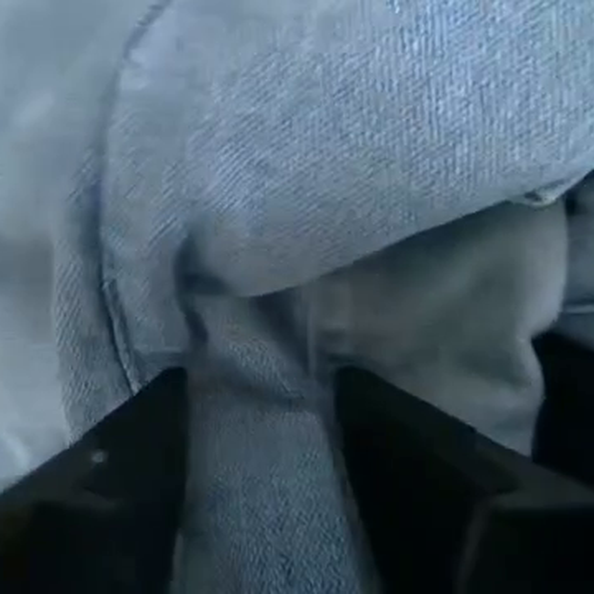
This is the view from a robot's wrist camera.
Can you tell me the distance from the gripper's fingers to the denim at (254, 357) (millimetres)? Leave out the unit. 10
